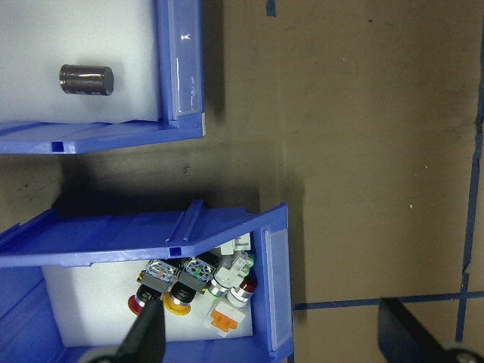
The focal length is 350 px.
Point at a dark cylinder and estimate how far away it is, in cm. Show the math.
Position in the image: (79, 79)
Endpoints: (85, 93), (87, 65)
Apparent size = sqrt((87 - 85)**2 + (93 - 65)**2) = 28 px
Real size ~ 2.8 cm
Depth = focal length * real size / apparent size = 350 * 2.8 / 28 = 35.0 cm
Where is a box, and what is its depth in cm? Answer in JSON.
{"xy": [49, 240], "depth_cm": 36.3}
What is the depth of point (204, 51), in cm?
40.0
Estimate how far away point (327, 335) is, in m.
0.49
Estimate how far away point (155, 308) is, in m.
0.14
